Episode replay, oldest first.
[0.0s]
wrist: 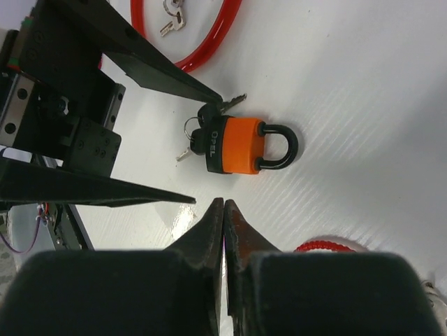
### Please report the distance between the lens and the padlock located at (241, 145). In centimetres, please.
19.9

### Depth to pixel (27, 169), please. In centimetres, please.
14.1

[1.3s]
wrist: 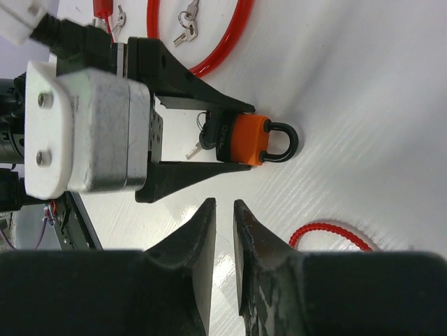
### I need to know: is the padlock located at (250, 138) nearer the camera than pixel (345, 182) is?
No

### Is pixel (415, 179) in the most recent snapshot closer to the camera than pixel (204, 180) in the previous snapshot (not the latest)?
Yes

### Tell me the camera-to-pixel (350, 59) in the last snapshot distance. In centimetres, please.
19.0

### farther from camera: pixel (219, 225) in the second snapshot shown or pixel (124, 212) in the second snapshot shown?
pixel (124, 212) in the second snapshot shown

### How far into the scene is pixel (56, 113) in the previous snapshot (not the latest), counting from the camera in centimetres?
17.9

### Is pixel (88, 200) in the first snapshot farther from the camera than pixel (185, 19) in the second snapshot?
No

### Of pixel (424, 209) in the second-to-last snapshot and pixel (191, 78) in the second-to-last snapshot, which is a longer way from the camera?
pixel (191, 78) in the second-to-last snapshot

